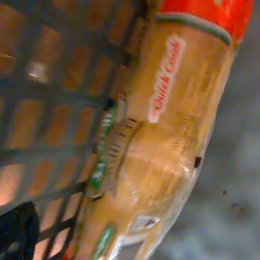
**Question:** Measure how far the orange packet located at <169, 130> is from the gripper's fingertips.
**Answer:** My estimate: 6.8 cm.

